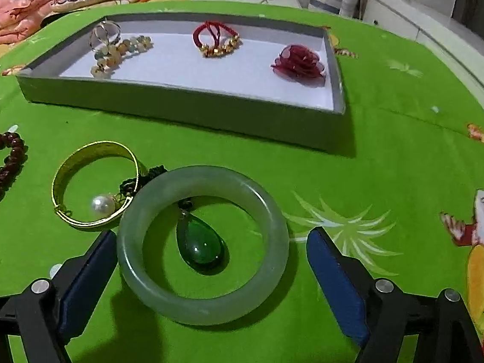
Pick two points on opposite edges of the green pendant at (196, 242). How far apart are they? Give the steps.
Physical span ≈ 2.0 cm
Edge pixels: (183, 259), (210, 226)
Apparent span = √((210 - 183)² + (259 - 226)²) = 43 px
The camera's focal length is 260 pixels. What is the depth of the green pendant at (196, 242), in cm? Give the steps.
Distance from the camera = focal length · physical span / apparent span = 260 · 2.0 / 43 = 12.1 cm
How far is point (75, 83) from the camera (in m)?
0.18
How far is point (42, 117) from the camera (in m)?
0.20
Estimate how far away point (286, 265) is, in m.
0.10
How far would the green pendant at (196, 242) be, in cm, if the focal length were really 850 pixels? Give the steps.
Distance from the camera = focal length · physical span / apparent span = 850 · 2.0 / 43 = 39.5 cm
